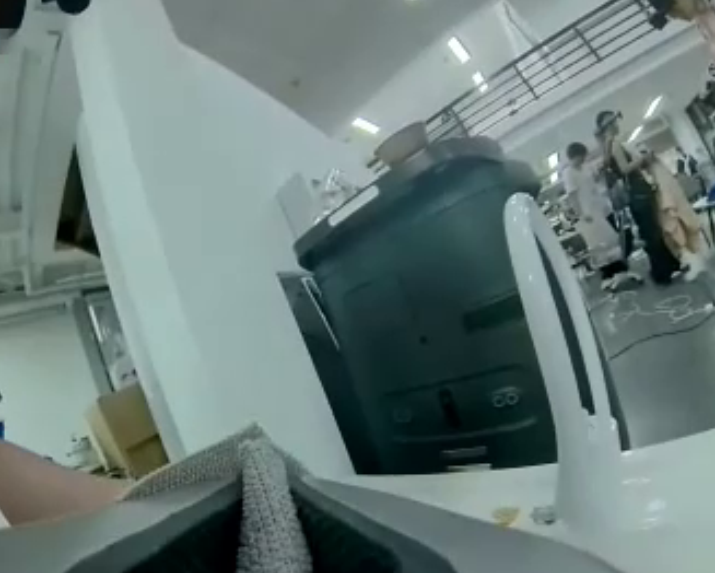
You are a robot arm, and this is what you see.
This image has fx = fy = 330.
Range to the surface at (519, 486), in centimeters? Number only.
41
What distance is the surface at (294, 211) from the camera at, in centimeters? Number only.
234
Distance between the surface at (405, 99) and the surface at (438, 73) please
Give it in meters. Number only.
0.65
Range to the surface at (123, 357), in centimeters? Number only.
179
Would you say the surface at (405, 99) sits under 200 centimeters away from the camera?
No.
